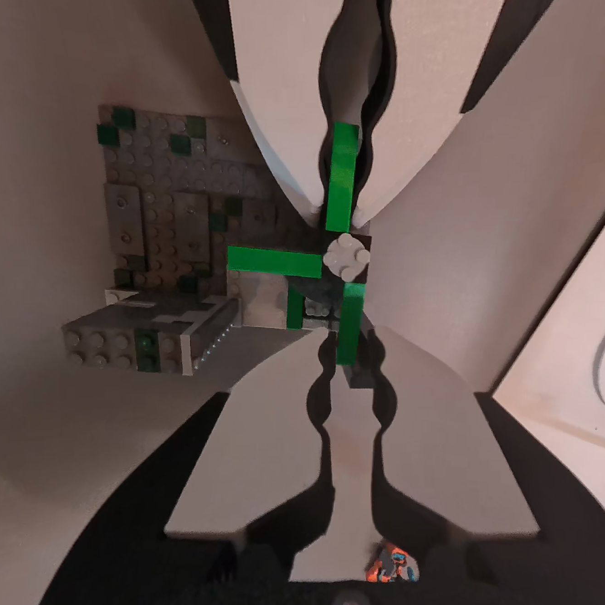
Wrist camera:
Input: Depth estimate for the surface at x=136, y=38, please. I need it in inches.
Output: approx. 7.6 inches
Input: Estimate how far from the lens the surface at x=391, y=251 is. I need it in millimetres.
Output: approx. 201 millimetres
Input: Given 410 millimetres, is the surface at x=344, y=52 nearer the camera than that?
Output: yes
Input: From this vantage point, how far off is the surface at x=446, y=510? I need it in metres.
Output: approx. 0.058 metres
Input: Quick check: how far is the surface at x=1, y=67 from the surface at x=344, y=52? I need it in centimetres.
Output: approx. 15.1 centimetres
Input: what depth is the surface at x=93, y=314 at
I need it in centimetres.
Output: approx. 15.9 centimetres
